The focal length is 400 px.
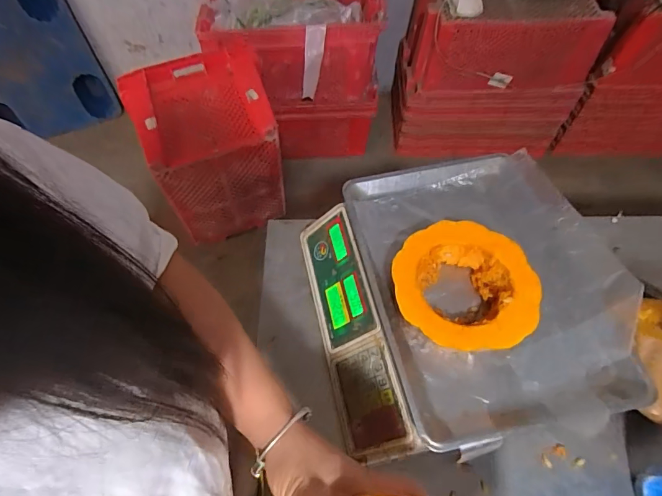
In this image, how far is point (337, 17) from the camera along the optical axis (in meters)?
1.252

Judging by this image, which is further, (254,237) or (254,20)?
(254,237)

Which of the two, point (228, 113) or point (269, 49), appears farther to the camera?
point (269, 49)

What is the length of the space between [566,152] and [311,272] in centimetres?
170.8

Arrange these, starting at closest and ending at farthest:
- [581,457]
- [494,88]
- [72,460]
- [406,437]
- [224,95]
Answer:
[72,460] < [406,437] < [581,457] < [224,95] < [494,88]

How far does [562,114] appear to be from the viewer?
166.2 centimetres

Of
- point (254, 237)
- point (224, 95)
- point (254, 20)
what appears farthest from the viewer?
point (254, 237)

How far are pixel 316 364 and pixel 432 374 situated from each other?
16.1 cm

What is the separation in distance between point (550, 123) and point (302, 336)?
1579mm

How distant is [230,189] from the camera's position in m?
1.280

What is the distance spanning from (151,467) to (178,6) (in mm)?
1889

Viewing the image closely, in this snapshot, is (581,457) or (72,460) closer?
(72,460)

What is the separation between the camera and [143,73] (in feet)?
3.844

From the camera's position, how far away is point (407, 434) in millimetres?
433

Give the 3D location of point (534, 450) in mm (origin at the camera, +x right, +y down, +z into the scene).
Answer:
(241, 243, 504)

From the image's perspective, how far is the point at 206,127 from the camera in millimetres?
1200

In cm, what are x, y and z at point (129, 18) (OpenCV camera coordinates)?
(-90.1, -102.7, 173.0)

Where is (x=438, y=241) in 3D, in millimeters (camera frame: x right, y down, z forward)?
(123, -8, 479)

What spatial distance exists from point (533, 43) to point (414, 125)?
48.6cm

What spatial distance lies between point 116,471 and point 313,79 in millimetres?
1451

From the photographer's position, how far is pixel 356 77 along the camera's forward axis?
61.46 inches

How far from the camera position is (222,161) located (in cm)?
116.0

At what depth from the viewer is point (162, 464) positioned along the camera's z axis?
0.649ft
